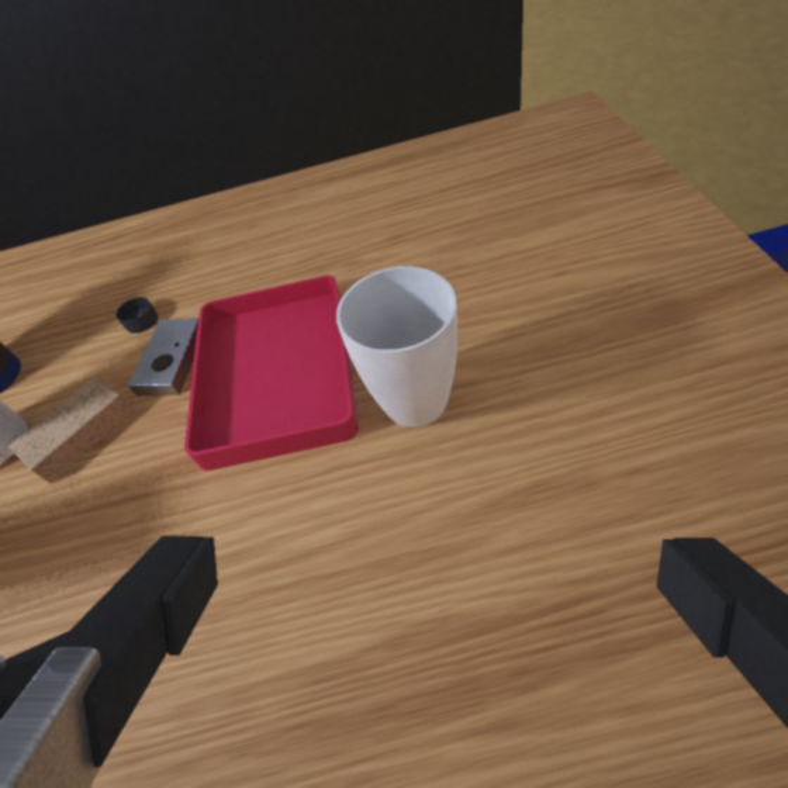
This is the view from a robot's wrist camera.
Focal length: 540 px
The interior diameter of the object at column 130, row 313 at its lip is 30 millimetres.
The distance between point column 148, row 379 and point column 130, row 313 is 108 millimetres.
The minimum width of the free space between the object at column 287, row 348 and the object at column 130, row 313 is 58 millimetres.
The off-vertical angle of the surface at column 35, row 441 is 90°.
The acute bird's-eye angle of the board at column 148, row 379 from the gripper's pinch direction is 85°.
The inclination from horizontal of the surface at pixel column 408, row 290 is 87°.
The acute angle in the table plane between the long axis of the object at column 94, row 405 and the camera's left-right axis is 52°.
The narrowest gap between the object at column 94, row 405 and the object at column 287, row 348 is 58 millimetres.
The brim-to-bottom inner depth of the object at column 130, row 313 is 12 millimetres.
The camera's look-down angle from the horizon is 52°.
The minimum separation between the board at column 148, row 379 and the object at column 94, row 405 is 10 millimetres.
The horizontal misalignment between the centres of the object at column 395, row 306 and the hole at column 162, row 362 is 214 millimetres.
